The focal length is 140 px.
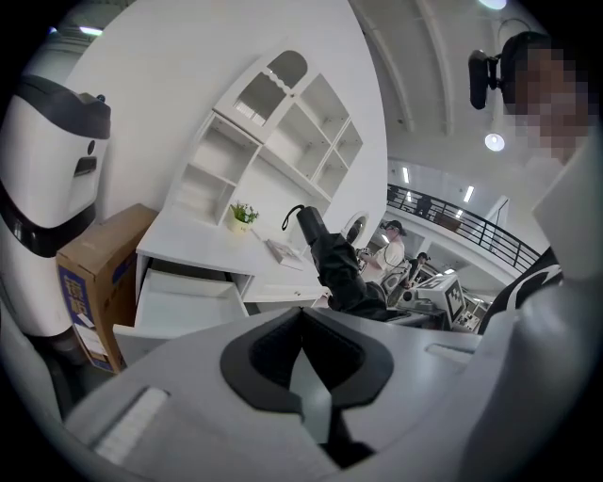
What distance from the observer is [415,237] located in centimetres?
408.8

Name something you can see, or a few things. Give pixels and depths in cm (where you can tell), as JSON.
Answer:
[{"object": "drawer", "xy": [184, 306], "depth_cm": 39.5}, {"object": "umbrella", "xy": [334, 265]}]

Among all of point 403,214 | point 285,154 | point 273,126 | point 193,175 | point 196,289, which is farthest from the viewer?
point 403,214

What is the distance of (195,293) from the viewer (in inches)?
18.36

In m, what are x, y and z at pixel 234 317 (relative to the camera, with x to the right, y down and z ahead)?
(-0.265, 0.308, 0.482)

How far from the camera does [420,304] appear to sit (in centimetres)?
17.8

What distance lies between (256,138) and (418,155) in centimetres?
613.7

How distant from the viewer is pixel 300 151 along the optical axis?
3.420 feet

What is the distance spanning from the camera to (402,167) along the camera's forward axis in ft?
15.111

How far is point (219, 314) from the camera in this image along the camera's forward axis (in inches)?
18.34

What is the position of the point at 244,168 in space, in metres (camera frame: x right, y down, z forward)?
(-0.304, -0.371, 0.674)

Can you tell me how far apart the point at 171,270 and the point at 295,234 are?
101.4cm

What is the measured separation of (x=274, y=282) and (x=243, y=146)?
0.836 meters

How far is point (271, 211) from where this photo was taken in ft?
3.763

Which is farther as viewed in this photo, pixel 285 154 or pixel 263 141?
pixel 285 154

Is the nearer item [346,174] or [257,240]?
[257,240]

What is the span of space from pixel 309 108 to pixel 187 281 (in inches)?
54.94

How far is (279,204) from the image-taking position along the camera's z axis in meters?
1.165
